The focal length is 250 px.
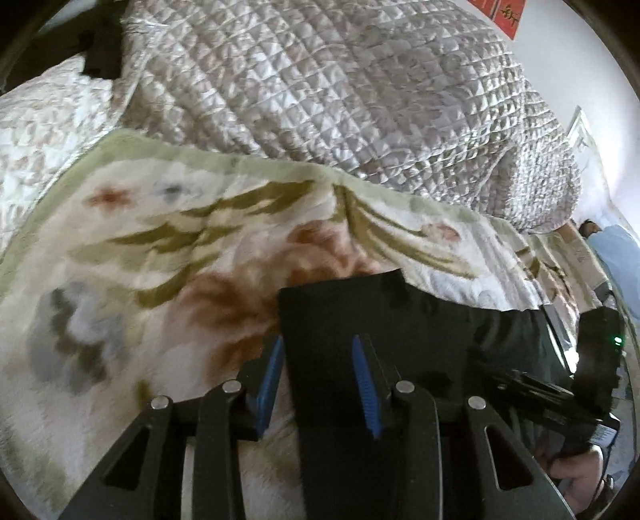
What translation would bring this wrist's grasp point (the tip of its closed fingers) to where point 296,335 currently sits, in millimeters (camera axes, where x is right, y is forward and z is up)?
(-13, 30, -6)

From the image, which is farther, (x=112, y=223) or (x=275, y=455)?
(x=112, y=223)

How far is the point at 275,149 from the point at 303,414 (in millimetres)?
389

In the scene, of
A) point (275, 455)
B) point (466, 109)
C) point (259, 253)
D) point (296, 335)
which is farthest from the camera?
point (466, 109)

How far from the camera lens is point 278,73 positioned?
297mm

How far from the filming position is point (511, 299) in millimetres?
318

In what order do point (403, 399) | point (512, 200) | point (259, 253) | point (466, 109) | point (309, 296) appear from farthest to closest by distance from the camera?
point (512, 200)
point (466, 109)
point (259, 253)
point (309, 296)
point (403, 399)

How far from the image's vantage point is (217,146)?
345mm

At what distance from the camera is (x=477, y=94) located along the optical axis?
29.5 cm

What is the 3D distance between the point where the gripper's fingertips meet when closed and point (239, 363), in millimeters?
60

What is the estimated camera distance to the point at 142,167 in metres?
0.243

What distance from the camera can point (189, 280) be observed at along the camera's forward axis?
0.603 ft

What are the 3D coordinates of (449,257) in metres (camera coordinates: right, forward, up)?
(0.201, 0.332, 0.026)

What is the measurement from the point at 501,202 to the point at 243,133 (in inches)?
25.87

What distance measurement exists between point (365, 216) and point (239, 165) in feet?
0.645

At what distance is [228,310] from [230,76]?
0.363m

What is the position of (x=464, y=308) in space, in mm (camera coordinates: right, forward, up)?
(165, 237, -37)

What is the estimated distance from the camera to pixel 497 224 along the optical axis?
492 mm

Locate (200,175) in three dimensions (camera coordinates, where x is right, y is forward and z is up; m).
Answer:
(-0.152, 0.278, 0.130)

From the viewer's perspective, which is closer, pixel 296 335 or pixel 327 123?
pixel 296 335

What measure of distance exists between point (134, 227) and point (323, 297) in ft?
0.620

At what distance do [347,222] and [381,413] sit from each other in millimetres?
256

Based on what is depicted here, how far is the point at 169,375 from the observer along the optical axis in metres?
0.128

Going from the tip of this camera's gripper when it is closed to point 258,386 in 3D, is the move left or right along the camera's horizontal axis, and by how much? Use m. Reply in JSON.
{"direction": "left", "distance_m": 0.020}

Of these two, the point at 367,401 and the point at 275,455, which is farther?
the point at 275,455

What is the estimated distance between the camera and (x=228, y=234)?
0.740ft

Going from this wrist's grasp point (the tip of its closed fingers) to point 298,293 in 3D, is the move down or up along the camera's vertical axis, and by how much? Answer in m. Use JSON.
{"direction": "up", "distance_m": 0.021}
